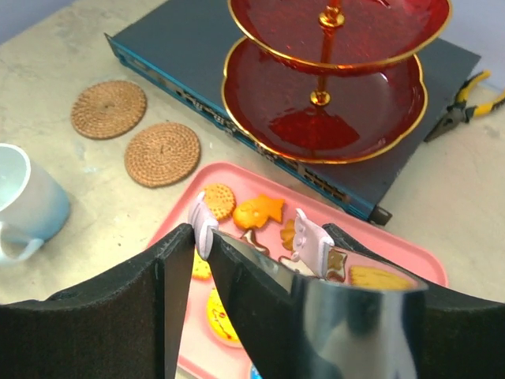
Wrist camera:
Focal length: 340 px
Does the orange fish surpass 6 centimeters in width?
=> no
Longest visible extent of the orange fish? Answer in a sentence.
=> Measured along its longest side, the orange fish is about 5.6 centimeters.
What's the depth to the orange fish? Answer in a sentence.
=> The z-distance from the camera to the orange fish is 38.6 centimeters.
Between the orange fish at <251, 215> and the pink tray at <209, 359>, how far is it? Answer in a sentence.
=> The actual distance between the pink tray at <209, 359> and the orange fish at <251, 215> is close to 15.3 centimeters.
